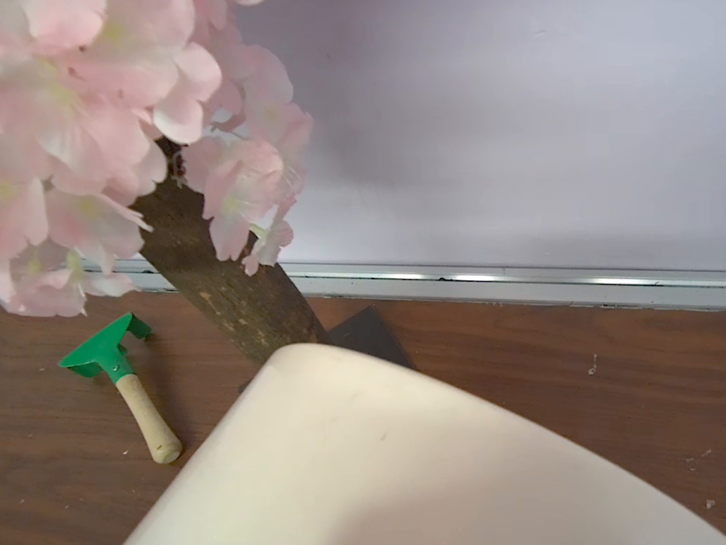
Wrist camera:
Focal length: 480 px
(1) In this picture, how far from the camera is pixel [123, 249]?
Solution: 19.7 cm
(2) How far away from the viewer does pixel [520, 297] sit?
Solution: 42.7 cm
(3) Between pixel [271, 150] and pixel [520, 297], how far is it?
Solution: 28.9 cm
(4) depth from camera for pixel [271, 150]
Solution: 21.6 cm
(5) Which is the far one, pixel [725, 184] or pixel [605, 490]?
Solution: Pixel [725, 184]
